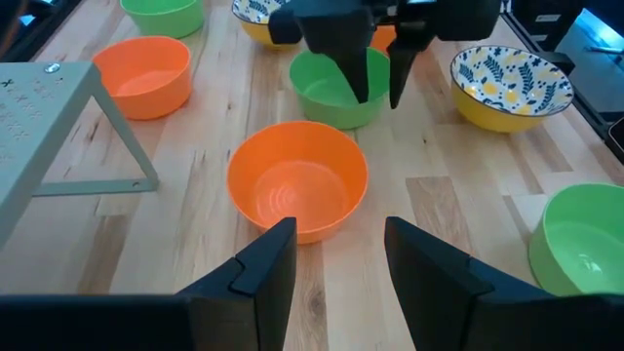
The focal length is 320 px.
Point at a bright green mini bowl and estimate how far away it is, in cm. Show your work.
Position in the image: (163, 18)
Opposite edges: (133, 19), (203, 19)
Size in pixels = 203 − 133 = 70 px
Actual size ≈ 9.7 cm
Depth = focal length × actual size ÷ size in pixels = 320 × 9.7 ÷ 70 = 44.3 cm
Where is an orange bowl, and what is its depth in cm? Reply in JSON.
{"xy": [143, 63], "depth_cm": 41.0}
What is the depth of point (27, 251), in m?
0.273
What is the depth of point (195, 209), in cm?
29.7
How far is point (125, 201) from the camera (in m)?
0.303
